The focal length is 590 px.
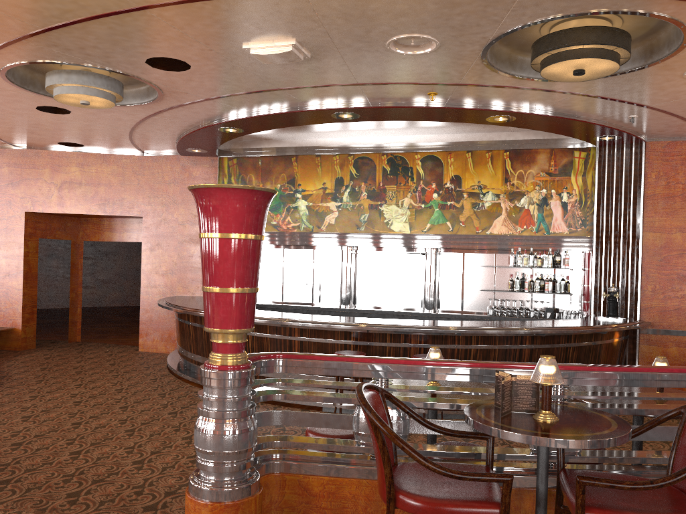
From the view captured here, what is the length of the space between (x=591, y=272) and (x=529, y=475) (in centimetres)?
678

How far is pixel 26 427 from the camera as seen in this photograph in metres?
5.84

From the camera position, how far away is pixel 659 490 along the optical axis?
2373mm

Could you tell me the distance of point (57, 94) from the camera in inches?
251

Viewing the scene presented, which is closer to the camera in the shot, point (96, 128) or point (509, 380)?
point (509, 380)

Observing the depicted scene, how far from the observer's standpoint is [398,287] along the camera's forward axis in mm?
9895

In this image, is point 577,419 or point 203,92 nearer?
point 577,419

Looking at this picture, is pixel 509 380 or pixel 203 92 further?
pixel 203 92

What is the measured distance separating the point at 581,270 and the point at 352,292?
11.9 feet

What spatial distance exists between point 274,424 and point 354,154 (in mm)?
7530

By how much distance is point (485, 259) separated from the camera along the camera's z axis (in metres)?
9.48

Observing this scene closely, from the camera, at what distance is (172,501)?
4.18 m

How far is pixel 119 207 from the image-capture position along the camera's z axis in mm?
10727

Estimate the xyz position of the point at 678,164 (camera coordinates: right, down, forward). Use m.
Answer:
(4.66, -1.39, 8.23)

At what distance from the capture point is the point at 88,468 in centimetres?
478

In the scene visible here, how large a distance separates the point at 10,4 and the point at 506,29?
382 cm

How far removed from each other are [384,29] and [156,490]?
3967 millimetres

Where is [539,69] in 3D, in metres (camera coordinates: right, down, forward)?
(1.77, -1.77, 5.35)

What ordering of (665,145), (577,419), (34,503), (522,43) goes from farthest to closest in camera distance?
1. (665,145)
2. (522,43)
3. (34,503)
4. (577,419)

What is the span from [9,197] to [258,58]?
7.26 metres

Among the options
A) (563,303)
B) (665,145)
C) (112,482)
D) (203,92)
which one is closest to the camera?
(112,482)

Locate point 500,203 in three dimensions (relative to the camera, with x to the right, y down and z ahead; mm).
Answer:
(2439, -955, 9221)

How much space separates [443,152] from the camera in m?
9.49
